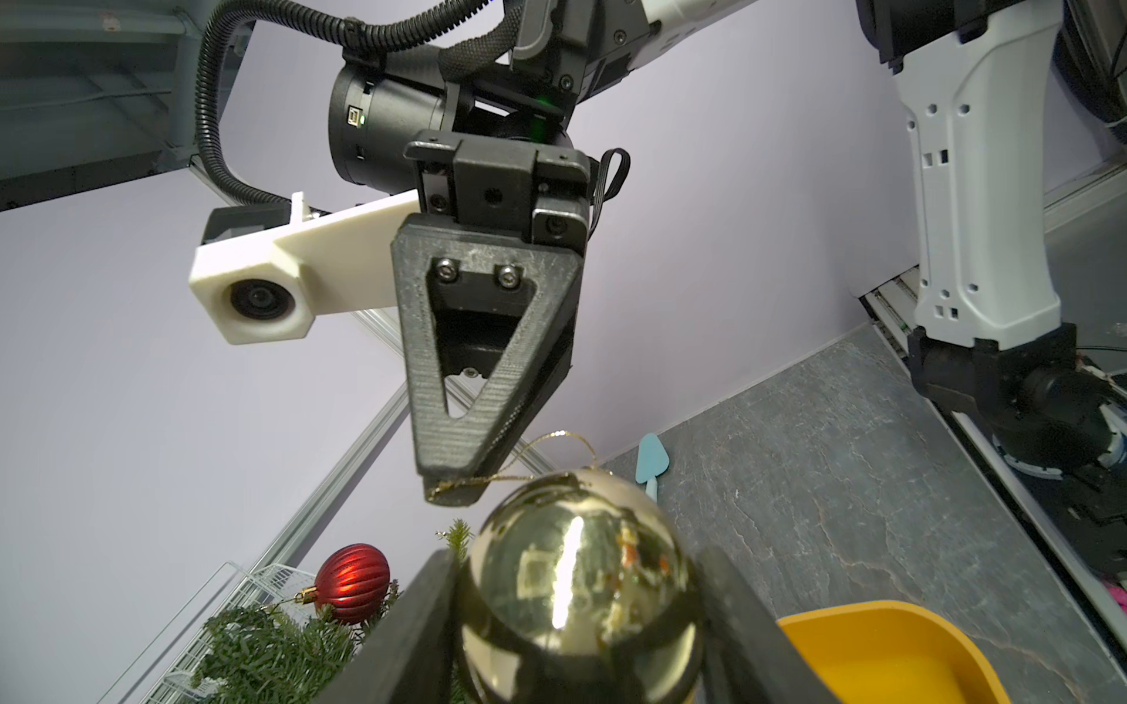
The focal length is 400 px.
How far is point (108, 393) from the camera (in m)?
0.517
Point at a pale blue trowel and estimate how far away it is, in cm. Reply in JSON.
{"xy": [651, 453], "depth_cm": 70.4}
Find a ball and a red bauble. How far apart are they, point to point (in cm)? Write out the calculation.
Ball: at (581, 617), depth ~ 6.8 cm
Red bauble: at (354, 575), depth ~ 32.2 cm
Gap in the image plane ~ 22.0 cm
Depth gap = 32.2 - 6.8 = 25.4 cm
Total distance = sqrt(gap in the image plane**2 + depth gap**2) = sqrt(22.0**2 + 25.4**2) = 33.6 cm
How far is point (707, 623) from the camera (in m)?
0.072
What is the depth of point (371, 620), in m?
0.329
